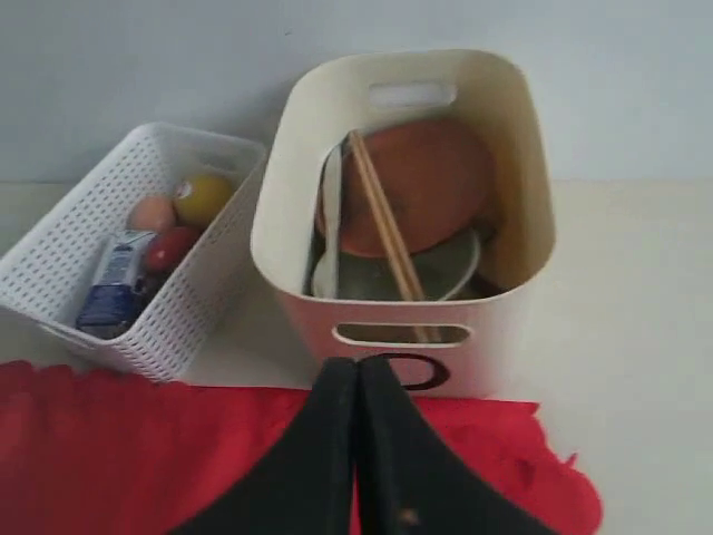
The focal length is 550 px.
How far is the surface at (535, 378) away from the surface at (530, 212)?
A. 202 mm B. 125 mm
B
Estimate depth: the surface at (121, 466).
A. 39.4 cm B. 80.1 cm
A
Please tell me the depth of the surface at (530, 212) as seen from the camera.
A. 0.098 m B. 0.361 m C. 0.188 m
B
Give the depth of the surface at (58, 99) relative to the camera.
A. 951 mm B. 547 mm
B
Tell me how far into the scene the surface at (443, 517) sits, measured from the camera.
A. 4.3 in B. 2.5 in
B
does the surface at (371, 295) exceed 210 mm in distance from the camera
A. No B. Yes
B
